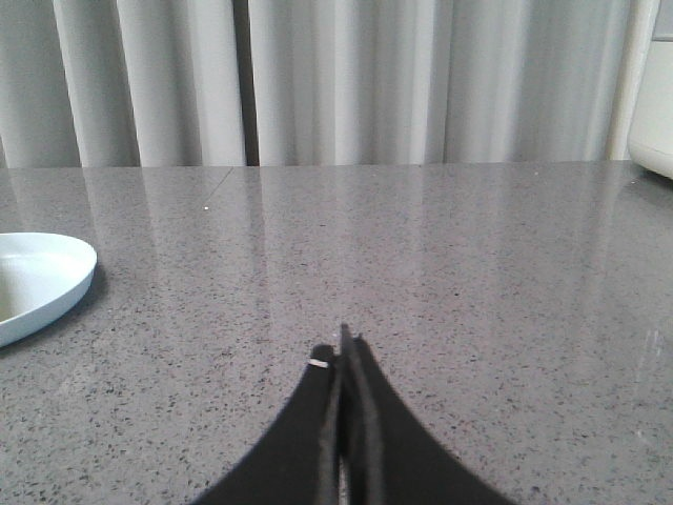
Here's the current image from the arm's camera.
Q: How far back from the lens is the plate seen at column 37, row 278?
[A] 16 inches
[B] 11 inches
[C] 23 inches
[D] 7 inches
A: [A]
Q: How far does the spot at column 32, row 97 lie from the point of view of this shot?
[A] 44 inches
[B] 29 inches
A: [B]
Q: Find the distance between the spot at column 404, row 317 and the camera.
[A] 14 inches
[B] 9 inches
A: [A]
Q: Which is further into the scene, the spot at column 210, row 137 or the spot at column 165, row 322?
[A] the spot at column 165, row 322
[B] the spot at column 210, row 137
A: [B]
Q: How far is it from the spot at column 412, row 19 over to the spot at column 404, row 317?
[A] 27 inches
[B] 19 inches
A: [B]
